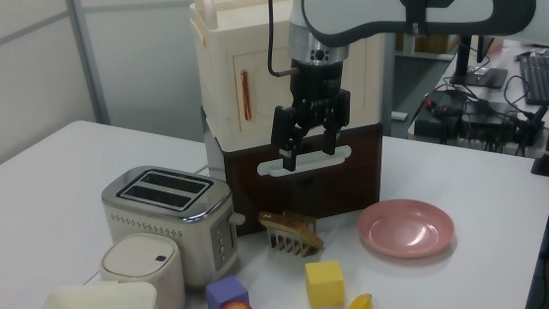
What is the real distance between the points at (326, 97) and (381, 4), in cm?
22.4
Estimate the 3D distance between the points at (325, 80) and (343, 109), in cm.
10.5
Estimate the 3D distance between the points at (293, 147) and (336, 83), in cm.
11.2
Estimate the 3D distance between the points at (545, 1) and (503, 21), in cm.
4.2
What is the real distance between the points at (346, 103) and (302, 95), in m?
0.104
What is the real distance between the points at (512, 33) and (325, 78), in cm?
28.8
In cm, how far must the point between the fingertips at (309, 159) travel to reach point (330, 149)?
4.3
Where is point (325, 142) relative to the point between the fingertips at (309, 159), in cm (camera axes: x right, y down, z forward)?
2.8, -2.9, 2.2
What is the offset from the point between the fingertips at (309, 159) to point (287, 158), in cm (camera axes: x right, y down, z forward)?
-3.9, 0.1, -4.6
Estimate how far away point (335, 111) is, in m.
0.965
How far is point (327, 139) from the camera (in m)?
0.973
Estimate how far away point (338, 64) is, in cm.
87.1
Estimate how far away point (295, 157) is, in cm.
91.2
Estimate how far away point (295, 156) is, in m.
0.911
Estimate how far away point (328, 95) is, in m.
0.868
